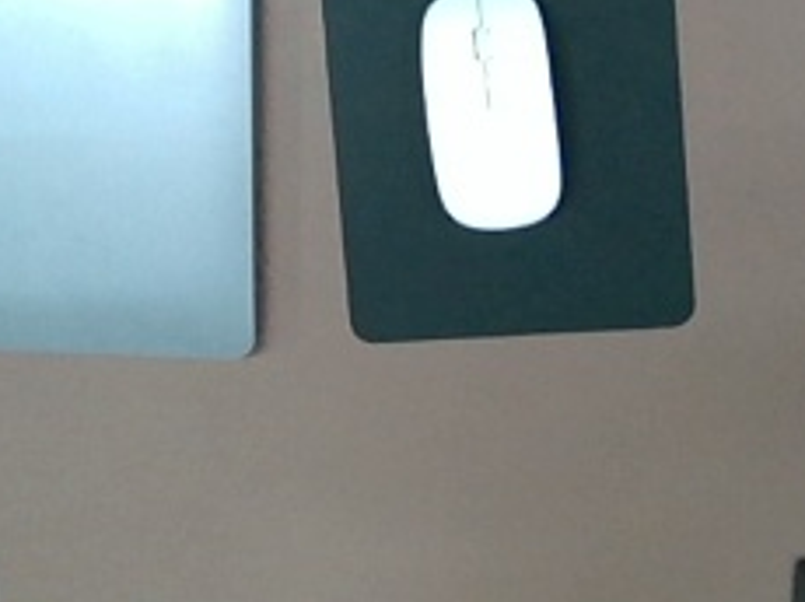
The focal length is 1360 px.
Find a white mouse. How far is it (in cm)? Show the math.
Position in the image: (484, 64)
Edges: (429, 112), (551, 100)
Span in pixels = sqrt((551 - 429)^2 + (112 - 100)^2) = 123 px
Physical span ≈ 5.5 cm
Depth = focal length * physical span / span in pixels = 1360 * 5.5 / 123 = 60.8 cm
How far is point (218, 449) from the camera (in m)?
0.665
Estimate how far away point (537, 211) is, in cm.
62.5
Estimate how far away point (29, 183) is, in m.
0.651
